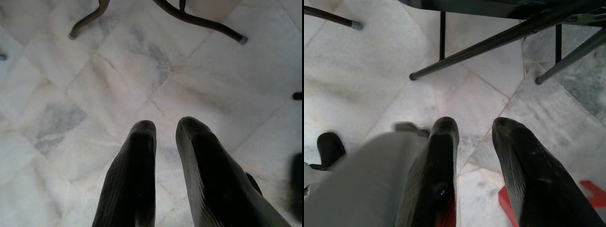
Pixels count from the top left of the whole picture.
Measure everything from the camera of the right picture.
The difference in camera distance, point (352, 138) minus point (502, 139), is 540 millimeters.
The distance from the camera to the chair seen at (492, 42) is 335 millimeters.
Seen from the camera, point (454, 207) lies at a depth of 64 millimeters.
